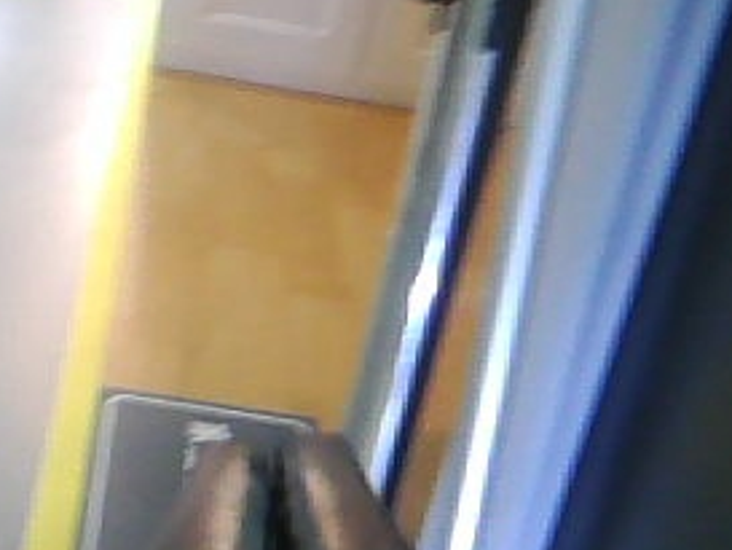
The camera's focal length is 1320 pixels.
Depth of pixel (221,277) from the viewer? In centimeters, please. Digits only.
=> 213
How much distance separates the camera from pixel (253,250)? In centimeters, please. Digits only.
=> 223
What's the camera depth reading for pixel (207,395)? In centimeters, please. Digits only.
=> 182
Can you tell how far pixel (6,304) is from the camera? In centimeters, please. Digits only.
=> 194
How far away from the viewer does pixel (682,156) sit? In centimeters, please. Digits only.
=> 103
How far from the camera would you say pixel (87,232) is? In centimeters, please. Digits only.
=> 219
